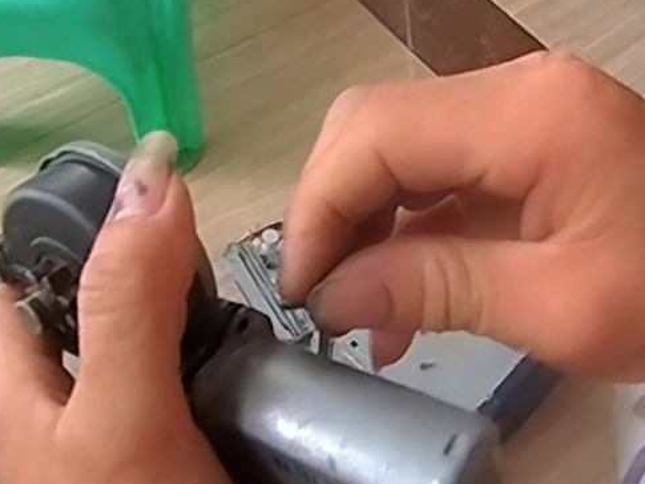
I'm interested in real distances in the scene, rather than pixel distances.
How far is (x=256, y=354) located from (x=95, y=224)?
0.050m

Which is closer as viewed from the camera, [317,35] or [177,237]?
[177,237]

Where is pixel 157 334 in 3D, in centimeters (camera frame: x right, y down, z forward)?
(-3.5, 2.0, 16.7)

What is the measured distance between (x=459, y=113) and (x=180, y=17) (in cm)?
64.2

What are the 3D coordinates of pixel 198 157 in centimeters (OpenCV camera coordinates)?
(-14.1, -9.7, 90.0)

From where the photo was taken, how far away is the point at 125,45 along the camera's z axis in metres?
0.729

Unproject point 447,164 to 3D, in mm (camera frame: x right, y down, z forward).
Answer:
(27, -17, 172)

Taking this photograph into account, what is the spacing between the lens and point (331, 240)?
182 millimetres

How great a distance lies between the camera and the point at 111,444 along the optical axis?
15.9cm

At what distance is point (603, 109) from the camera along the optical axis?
0.535ft

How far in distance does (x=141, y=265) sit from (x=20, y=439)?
0.057 metres

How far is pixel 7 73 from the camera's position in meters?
0.925

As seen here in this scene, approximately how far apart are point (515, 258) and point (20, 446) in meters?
0.124

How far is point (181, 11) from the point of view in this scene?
0.759 metres

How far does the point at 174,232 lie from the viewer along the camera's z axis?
17.5 cm

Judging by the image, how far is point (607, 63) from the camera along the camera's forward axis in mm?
1039

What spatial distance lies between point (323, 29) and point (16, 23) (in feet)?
1.160

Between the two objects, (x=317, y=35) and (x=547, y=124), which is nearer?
(x=547, y=124)

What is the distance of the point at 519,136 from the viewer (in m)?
0.166
